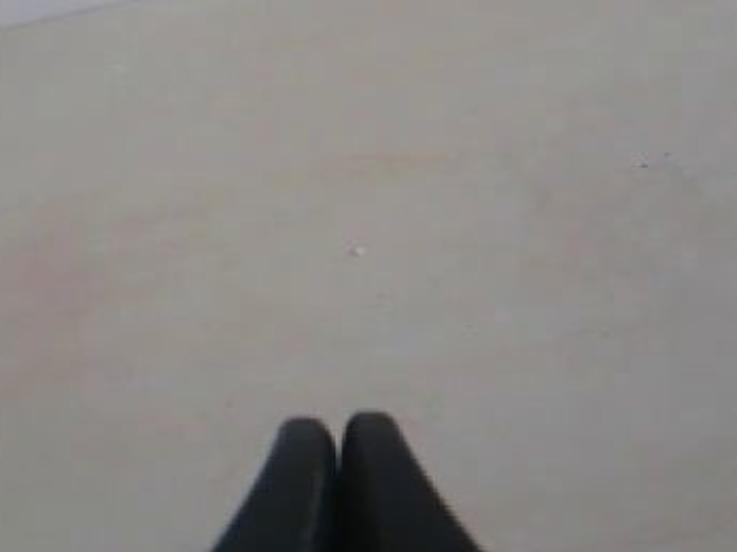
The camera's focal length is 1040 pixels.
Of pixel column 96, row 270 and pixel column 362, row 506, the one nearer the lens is pixel column 362, row 506.
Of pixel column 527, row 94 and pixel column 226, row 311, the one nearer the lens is pixel column 226, row 311.
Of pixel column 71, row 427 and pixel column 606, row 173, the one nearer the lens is pixel column 71, row 427.
